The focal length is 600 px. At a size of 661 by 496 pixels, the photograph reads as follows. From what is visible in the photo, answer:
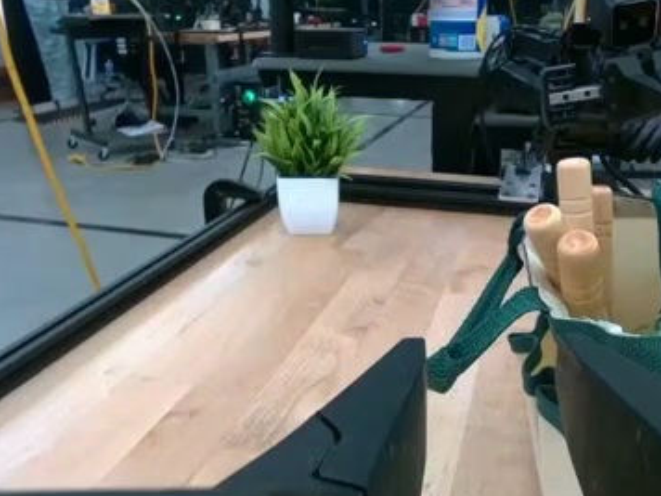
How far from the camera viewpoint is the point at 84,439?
0.387 meters

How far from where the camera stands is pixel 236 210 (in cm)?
73.8

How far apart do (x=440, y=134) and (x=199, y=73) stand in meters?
4.707

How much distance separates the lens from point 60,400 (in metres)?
0.425

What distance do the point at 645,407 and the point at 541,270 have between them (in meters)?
0.188

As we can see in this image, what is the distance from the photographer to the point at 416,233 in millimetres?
685

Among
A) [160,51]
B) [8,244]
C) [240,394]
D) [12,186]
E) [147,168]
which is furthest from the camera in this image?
[160,51]

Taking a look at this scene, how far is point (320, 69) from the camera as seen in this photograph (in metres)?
1.131

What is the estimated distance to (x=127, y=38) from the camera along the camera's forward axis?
496.2cm

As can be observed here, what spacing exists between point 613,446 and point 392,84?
3.543 ft

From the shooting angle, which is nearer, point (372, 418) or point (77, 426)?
point (372, 418)

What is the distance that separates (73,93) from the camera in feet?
17.141

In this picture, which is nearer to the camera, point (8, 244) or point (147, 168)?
point (8, 244)

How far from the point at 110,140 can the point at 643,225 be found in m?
5.090

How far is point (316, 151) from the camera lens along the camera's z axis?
0.656 meters

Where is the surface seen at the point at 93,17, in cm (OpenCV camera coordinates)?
(-170.1, -169.0, 474.8)

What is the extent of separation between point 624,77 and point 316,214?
0.350m

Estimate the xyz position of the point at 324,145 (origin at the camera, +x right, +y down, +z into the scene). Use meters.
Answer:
(-0.004, -0.109, 0.655)

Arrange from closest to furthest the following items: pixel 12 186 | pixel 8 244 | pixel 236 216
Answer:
pixel 236 216 → pixel 8 244 → pixel 12 186

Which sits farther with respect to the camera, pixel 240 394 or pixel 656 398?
pixel 240 394

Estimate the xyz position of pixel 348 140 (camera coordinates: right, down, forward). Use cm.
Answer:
(2.2, -11.7, 66.3)

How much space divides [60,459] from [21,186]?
4.188m

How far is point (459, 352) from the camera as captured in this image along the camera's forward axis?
0.703 ft
